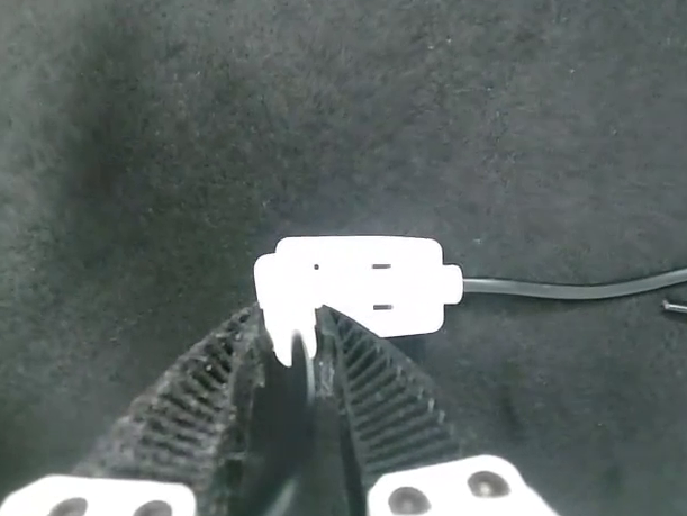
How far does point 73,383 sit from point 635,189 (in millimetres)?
194

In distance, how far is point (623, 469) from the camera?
172mm

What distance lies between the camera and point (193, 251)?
0.540ft

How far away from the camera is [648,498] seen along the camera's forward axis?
172mm

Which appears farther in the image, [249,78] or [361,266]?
[249,78]

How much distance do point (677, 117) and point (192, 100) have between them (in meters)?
0.162

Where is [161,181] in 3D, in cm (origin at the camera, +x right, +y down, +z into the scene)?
(-5.9, -2.5, 16.4)

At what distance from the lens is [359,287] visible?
0.471 ft

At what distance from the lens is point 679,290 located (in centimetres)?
17.4

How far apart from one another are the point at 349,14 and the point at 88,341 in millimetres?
136

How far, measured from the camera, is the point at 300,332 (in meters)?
0.131

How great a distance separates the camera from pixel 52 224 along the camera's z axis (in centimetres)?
16.2

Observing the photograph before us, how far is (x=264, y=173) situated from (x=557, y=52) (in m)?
0.105

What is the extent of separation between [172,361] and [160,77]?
0.092 metres

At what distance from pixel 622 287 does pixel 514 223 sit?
0.137ft

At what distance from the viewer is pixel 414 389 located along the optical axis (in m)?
0.100

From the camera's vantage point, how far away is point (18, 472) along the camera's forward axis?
0.160 m

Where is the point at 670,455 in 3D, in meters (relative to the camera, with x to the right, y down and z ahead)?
(0.109, 0.066, 0.173)

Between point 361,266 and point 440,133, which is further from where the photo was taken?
point 440,133

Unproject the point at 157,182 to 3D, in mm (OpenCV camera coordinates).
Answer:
(-60, -24, 164)
